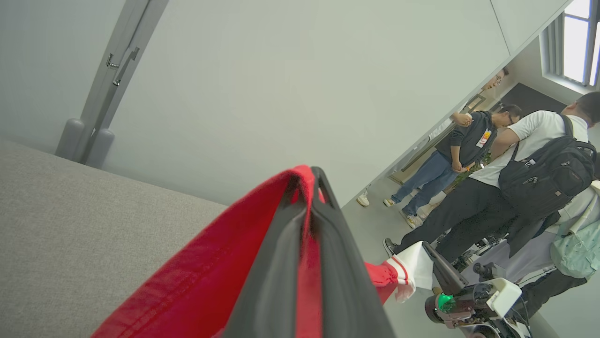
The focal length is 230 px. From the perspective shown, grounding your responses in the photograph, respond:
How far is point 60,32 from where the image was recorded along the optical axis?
0.424 m

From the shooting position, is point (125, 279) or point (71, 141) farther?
point (71, 141)

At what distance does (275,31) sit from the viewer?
0.527 m

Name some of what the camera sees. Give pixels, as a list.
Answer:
- small badge [483,138]

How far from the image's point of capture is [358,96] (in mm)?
667

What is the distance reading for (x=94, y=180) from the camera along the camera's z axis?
1.179 feet

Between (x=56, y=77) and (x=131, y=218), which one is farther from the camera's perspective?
(x=56, y=77)

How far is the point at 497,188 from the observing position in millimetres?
1293

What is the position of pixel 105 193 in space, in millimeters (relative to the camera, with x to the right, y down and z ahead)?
(-312, 48, 355)

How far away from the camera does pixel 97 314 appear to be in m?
0.243

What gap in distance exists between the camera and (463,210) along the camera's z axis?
1.410 m

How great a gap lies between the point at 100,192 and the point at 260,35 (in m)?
0.442

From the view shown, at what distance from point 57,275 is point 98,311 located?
0.062 metres

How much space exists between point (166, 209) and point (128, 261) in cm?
11.5

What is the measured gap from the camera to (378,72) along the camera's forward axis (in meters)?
0.630

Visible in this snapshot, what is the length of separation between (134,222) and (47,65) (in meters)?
0.433

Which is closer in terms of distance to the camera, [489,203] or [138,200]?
[138,200]

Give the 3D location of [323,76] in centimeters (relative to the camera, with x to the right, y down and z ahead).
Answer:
(6.1, -23.2, 61.1)
